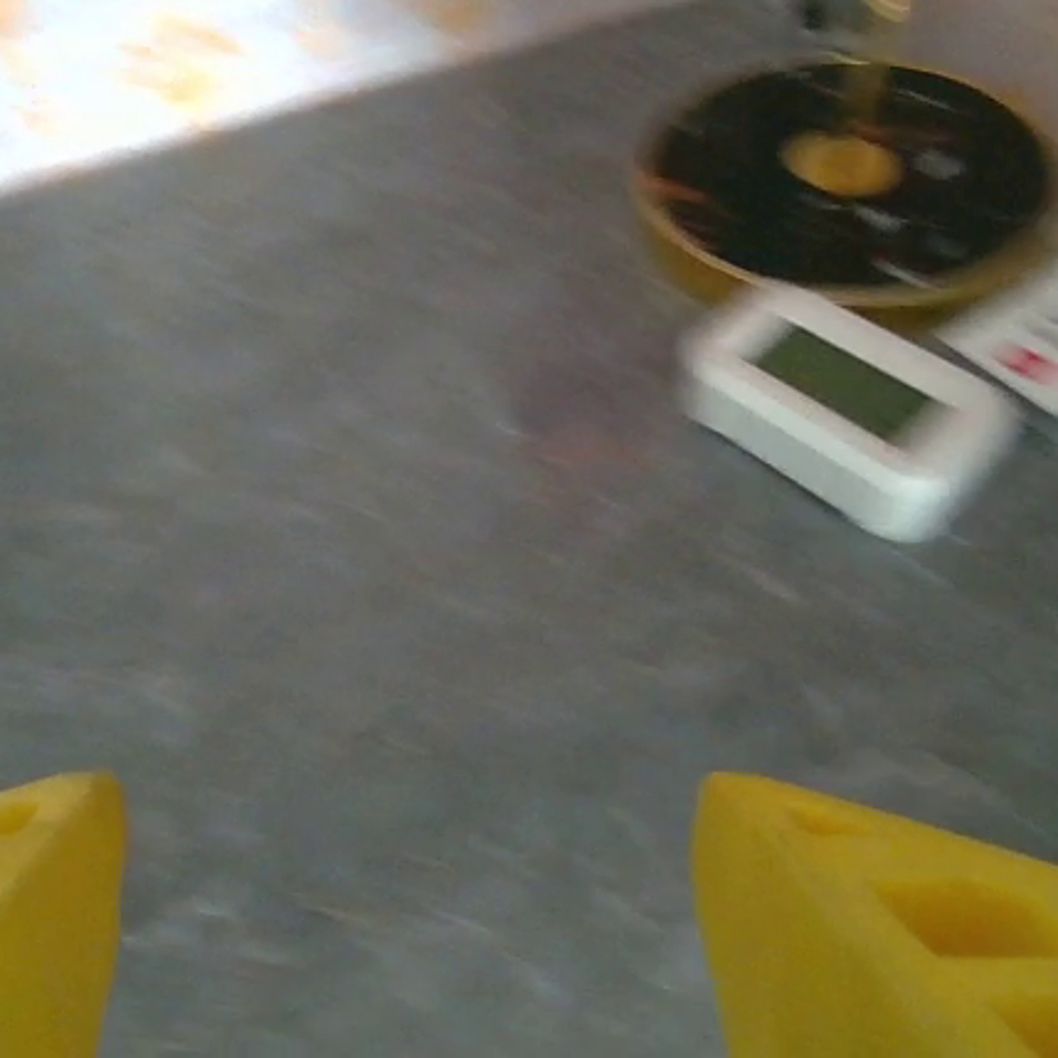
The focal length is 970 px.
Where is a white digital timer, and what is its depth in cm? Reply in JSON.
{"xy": [866, 418], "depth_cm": 29.1}
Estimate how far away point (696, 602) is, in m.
0.29
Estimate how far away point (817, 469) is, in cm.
29.6
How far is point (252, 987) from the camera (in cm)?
24.1
